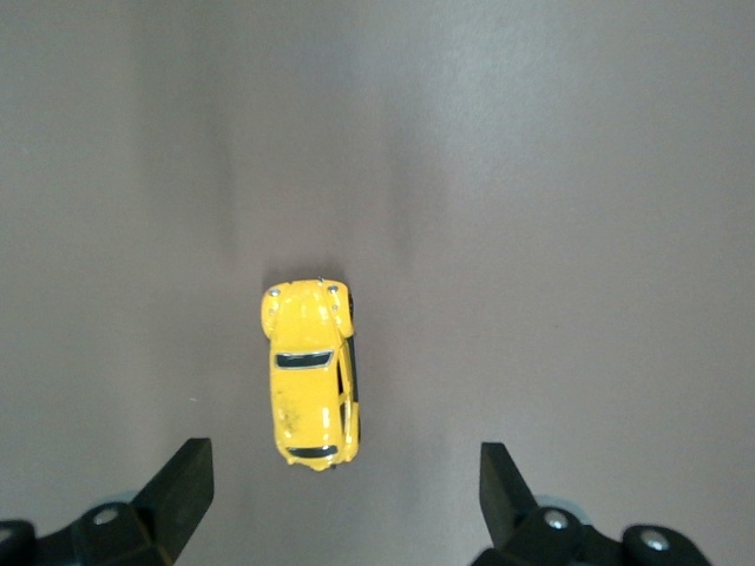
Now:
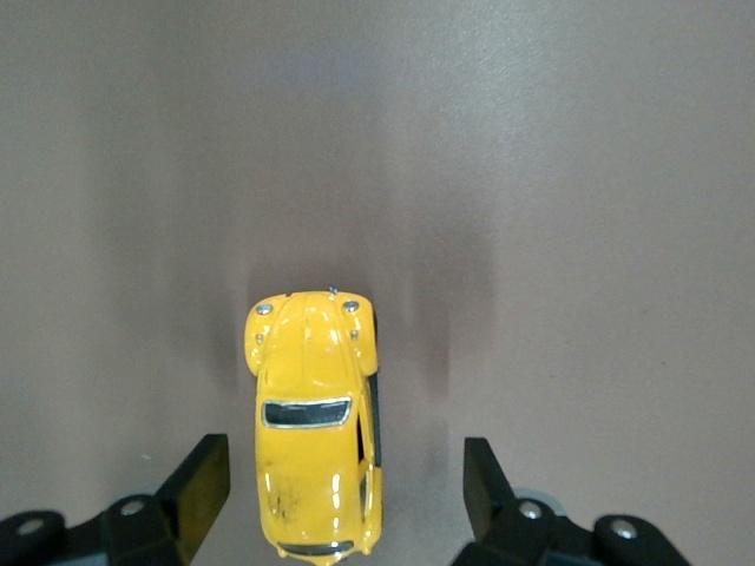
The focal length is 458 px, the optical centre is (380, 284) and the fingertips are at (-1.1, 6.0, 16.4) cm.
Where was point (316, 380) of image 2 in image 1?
[310, 338]
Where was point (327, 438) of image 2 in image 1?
[317, 375]
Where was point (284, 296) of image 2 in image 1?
[288, 283]
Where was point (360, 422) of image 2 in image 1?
[339, 366]
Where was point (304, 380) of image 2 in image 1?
[302, 338]
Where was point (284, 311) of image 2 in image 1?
[288, 294]
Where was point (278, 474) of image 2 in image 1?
[286, 399]
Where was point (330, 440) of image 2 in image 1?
[319, 377]
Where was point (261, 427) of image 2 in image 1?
[274, 369]
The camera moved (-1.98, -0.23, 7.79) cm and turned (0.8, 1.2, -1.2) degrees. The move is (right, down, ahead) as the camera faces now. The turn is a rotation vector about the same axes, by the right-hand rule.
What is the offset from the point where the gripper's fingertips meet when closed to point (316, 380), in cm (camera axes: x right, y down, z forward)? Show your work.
Match in image 1: (310, 338)
Lens distortion: small
Corrected for the turn = (310, 338) rotated by (-0.8, -1.2, 1.2) degrees = (299, 343)
Disparity in y = 343 - 380 = -37 px
Pixels from centre = 343 - 284 = 59 px
Depth = (focal length · move down - pixels from centre · move ahead) / disparity = (458 · (-0.23) - 59 · 7.79) / (-37) = (-105.34 - 459.61) / (-37) = -564.95 / (-37) = 15.3 cm
Right of the camera = (x - centre x) · depth / focal length = (316 - 380) · 15.3 / 458 = -2.1 cm
Down from the camera = (y - centre y) · depth / focal length = (380 - 284) · 15.3 / 458 = 3.2 cm
Offset = (right, down, depth) - fingertips = (-2.1, 3.2, 15.3) - (-1.1, 6.0, 16.4) = (-1.0, -2.8, -1.1) cm
Between the fingers? no
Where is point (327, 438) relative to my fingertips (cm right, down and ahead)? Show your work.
Match in image 1: (317, 375)
Lens distortion: small
Corrected for the turn = (317, 375) rotated by (-0.8, -1.2, 1.2) degrees = (305, 381)
Disparity in y = 381 - 438 = -57 px
Pixels from centre = 381 - 284 = 97 px
Depth = (focal length · move down - pixels from centre · move ahead) / disparity = (458 · (-0.23) - 97 · 7.79) / (-57) = (-105.34 - 755.63) / (-57) = -860.97 / (-57) = 15.1 cm
Right of the camera = (x - centre x) · depth / focal length = (327 - 380) · 15.1 / 458 = -1.7 cm
Down from the camera = (y - centre y) · depth / focal length = (438 - 284) · 15.1 / 458 = 5.1 cm
Offset = (right, down, depth) - fingertips = (-1.7, 5.1, 15.1) - (-1.1, 6.0, 16.4) = (-0.6, -0.9, -1.3) cm
Between the fingers? maybe
